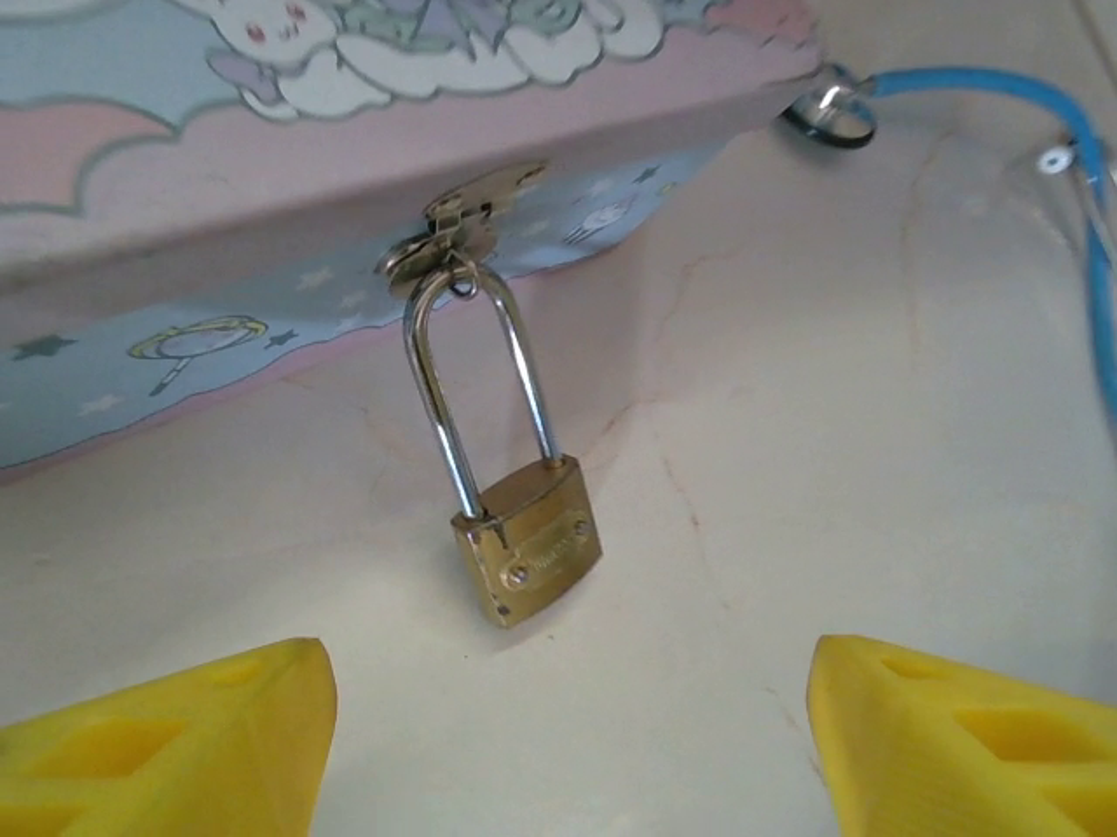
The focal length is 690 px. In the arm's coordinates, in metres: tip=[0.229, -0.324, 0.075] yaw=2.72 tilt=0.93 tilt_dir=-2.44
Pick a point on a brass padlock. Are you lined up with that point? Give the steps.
Brass padlock: at (527, 543)
Spot straight below the gripper: (433, 674)
Offset right in the picture ~ 0.011 m
Offset up in the picture ~ 0.025 m
Picture right, in the arm's axes = (cos(yaw), sin(yaw)) = (cos(2.72), sin(2.72)) = (-0.912, 0.409)
Picture up, in the arm's axes = (-sin(yaw), cos(yaw)) = (-0.409, -0.912)
Move = offset right * picture right + offset up * picture up = 0.011 * (-0.912, 0.409) + 0.025 * (-0.409, -0.912) = (-0.020, -0.018) m
New position = tip + move = (0.229, -0.324) + (-0.020, -0.018) = (0.209, -0.342) m
Distance to move = sqrt((-0.020)**2 + (-0.018)**2) = 0.027 m
Lined up (within 0.02 m)? 0.027 >= 0.02, so no
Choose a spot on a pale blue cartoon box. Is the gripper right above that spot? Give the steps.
Pale blue cartoon box: at (264, 157)
Spot straight below the gripper: (433, 674)
Offset right in the picture ~ -0.049 m
Offset up in the picture ~ 0.054 m
Picture right, in the arm's axes = (cos(yaw), sin(yaw)) = (cos(2.72), sin(2.72)) = (-0.912, 0.409)
Picture up, in the arm's axes = (-sin(yaw), cos(yaw)) = (-0.409, -0.912)
Move = offset right * picture right + offset up * picture up = -0.049 * (-0.912, 0.409) + 0.054 * (-0.409, -0.912) = (0.023, -0.069) m
New position = tip + move = (0.229, -0.324) + (0.023, -0.069) = (0.252, -0.393) m
Distance to move = sqrt(0.023**2 + (-0.069)**2) = 0.073 m
Lined up (within 0.02 m)? 0.073 >= 0.02, so no
